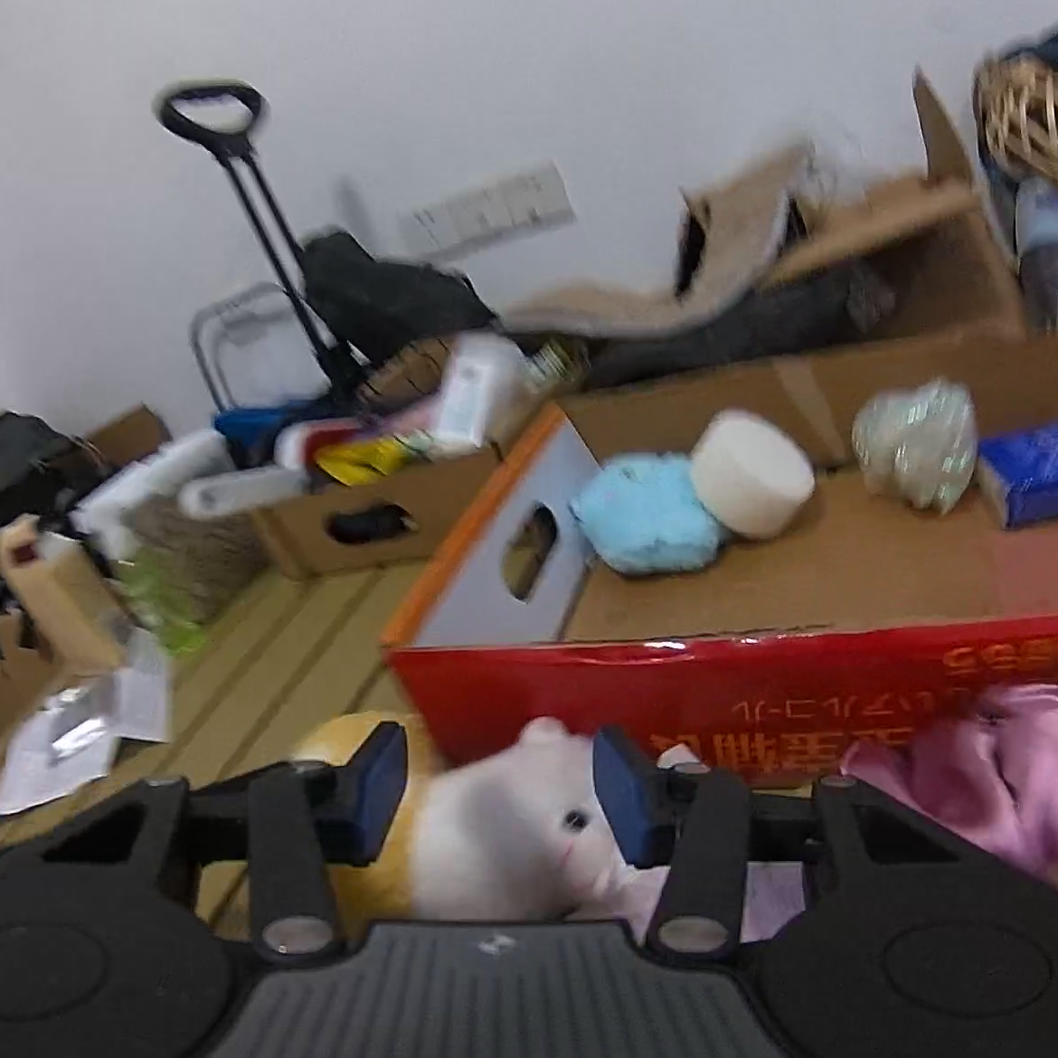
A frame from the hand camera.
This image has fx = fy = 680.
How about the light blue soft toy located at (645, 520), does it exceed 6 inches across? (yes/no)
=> No
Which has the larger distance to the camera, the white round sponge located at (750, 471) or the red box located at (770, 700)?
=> The white round sponge
